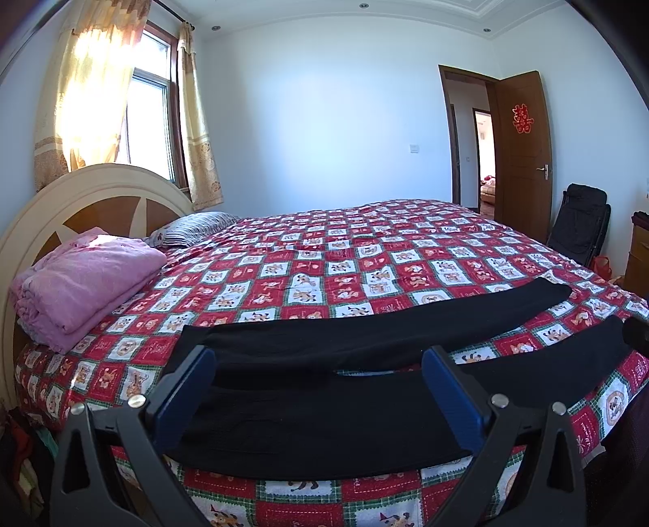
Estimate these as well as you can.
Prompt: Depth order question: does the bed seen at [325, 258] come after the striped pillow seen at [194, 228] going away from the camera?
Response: No.

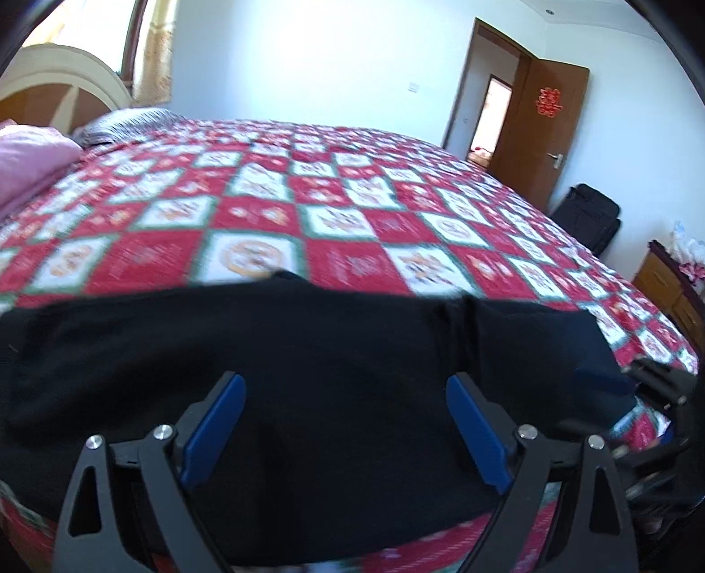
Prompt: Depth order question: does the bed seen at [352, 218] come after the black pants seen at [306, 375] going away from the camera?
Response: Yes.

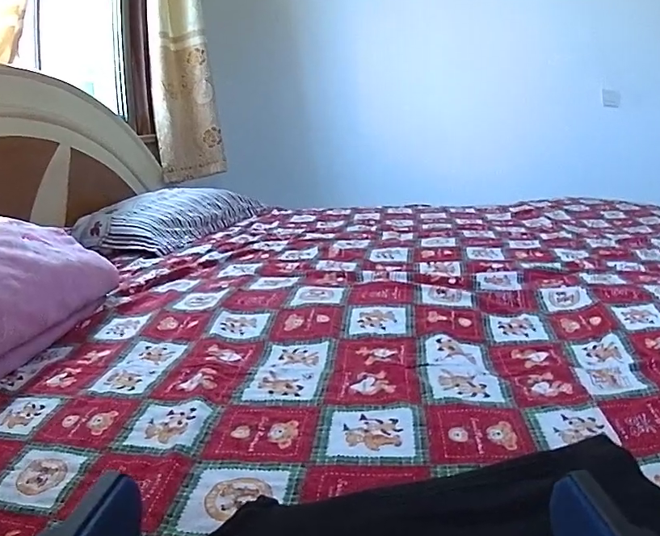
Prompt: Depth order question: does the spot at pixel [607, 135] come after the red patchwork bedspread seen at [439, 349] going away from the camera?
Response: Yes.

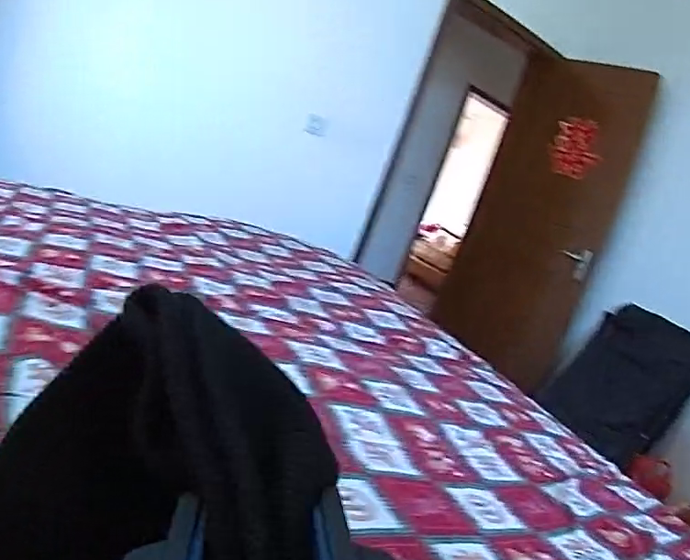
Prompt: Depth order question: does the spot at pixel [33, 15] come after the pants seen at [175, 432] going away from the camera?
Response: Yes.

